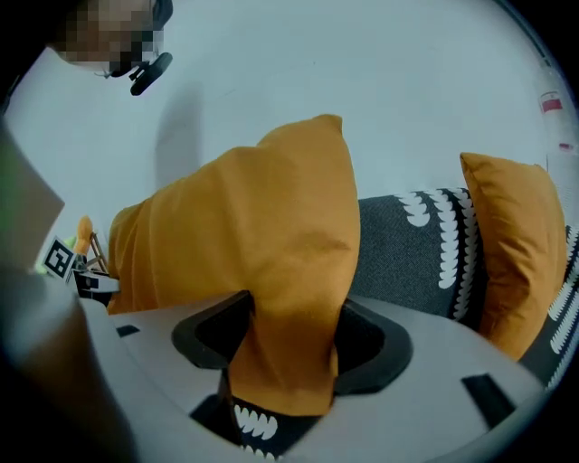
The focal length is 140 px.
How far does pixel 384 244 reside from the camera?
171mm

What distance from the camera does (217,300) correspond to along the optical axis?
0.223 ft

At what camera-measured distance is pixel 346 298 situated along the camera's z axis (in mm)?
71

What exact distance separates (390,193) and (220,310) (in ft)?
0.89

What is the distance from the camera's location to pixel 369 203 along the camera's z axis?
18.7cm

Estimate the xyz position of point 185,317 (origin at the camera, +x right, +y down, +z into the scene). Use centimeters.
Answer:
(-4.7, 3.9, 4.6)

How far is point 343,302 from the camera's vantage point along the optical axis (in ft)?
0.23

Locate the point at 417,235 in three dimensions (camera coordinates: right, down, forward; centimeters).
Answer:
(19.5, 0.8, 16.5)

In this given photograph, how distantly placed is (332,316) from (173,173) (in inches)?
18.25

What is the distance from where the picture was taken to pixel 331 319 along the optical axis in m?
0.07

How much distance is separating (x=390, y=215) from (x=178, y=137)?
1.724 ft

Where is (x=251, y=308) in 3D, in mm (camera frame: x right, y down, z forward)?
(-27, 54, 86)

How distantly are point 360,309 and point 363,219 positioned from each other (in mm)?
154

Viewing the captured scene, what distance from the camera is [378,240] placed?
0.17 metres

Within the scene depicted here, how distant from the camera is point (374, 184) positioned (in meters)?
0.21

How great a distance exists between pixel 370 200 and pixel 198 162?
38.2 centimetres

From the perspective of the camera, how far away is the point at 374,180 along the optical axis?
0.680 ft
